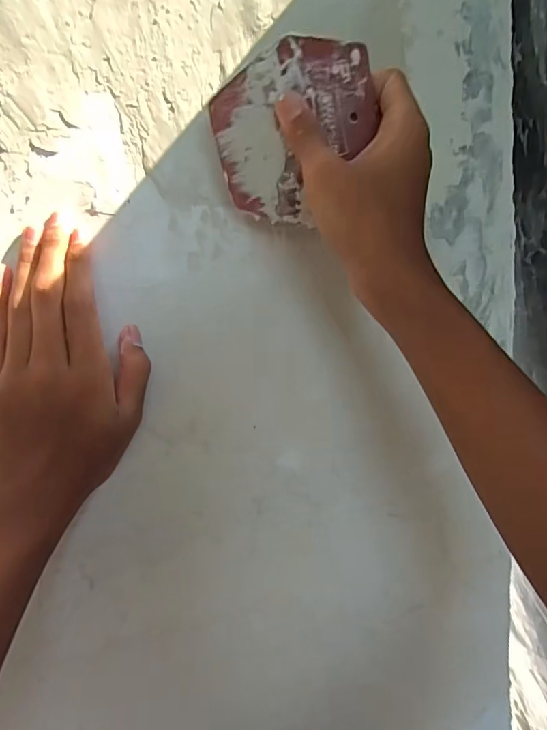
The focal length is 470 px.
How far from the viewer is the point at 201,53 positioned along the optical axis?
295 millimetres

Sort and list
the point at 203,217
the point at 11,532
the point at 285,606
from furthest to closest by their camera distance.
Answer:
the point at 285,606
the point at 203,217
the point at 11,532

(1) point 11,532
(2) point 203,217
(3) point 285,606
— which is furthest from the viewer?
(3) point 285,606

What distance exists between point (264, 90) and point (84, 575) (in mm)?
335

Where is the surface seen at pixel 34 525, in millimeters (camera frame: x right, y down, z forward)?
(-132, 89, 261)

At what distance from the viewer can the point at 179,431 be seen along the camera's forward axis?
0.33 m

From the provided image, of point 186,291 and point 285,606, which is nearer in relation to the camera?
point 186,291

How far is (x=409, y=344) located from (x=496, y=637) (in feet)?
1.26

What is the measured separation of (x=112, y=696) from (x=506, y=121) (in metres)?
0.53

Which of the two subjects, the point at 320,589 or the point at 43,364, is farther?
the point at 320,589

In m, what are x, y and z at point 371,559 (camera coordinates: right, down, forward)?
(0.084, 0.167, 0.406)

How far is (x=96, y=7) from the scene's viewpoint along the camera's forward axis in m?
0.27

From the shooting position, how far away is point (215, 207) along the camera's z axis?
31.6 cm

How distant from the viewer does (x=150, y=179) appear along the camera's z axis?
0.984 ft

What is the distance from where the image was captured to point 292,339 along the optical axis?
350 mm

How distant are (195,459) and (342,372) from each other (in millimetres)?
127

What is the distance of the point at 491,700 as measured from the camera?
1.578 feet

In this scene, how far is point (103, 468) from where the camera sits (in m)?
0.29

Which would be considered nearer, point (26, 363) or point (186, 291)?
point (26, 363)

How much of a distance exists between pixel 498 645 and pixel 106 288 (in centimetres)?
50.2

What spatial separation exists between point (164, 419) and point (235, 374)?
5.9 cm

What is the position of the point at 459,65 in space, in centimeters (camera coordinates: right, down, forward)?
(13.8, -22.2, 35.2)

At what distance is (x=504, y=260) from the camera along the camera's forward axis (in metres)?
0.39
